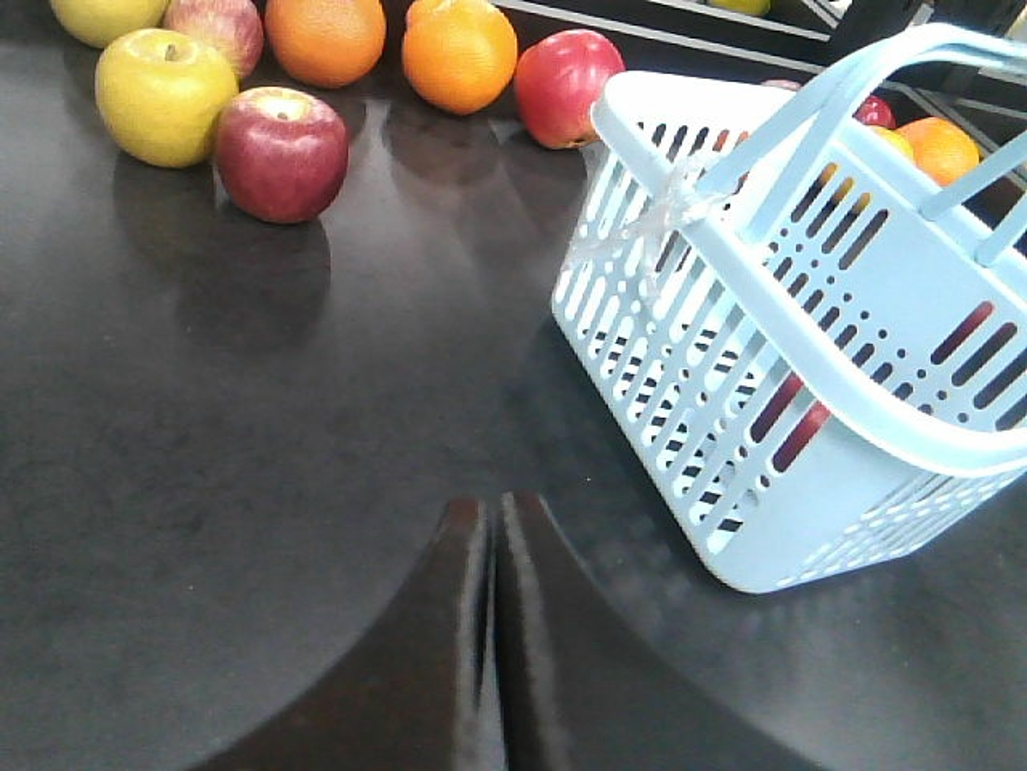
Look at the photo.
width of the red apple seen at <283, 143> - 8 cm
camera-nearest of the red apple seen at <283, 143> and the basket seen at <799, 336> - The basket
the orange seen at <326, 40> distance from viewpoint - 61 cm
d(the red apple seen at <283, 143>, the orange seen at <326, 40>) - 18 cm
